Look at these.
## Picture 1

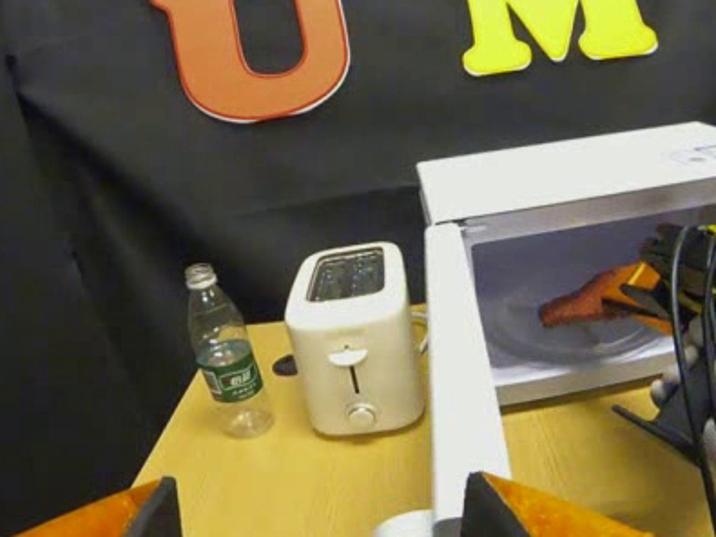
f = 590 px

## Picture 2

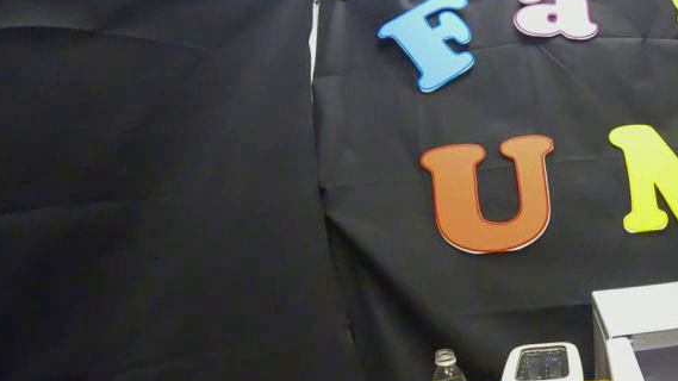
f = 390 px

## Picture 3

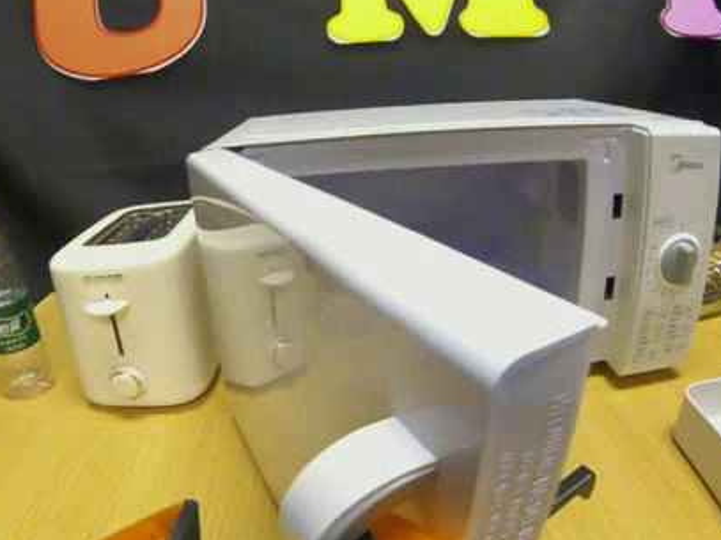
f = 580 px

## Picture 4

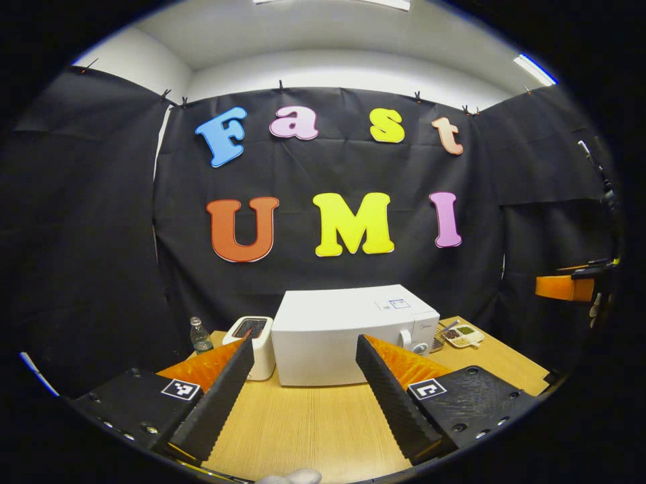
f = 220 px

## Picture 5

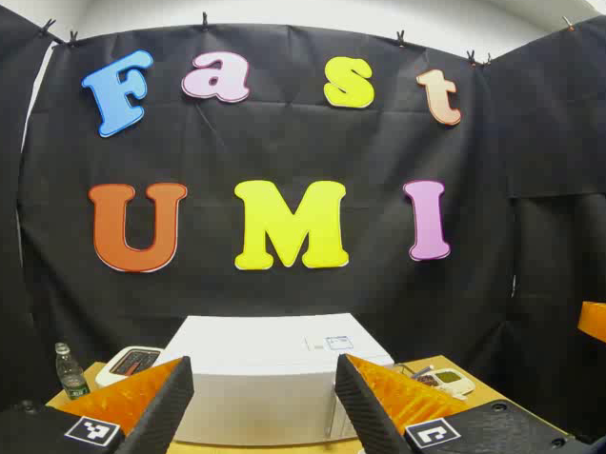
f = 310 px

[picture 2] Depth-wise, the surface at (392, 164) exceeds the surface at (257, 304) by 0.153m.
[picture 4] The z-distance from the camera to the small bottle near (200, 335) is 0.459m.
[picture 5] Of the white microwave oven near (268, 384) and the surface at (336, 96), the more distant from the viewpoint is the surface at (336, 96).
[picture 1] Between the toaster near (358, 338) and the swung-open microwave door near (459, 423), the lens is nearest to the swung-open microwave door.
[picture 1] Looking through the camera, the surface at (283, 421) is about 0.620m away.
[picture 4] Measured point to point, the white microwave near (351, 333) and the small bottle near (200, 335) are 0.396m apart.
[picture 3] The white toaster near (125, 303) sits 0.412m from the camera.
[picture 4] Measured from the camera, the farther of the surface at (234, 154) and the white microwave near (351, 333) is the surface at (234, 154).
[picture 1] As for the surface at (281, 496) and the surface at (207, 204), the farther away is the surface at (207, 204).
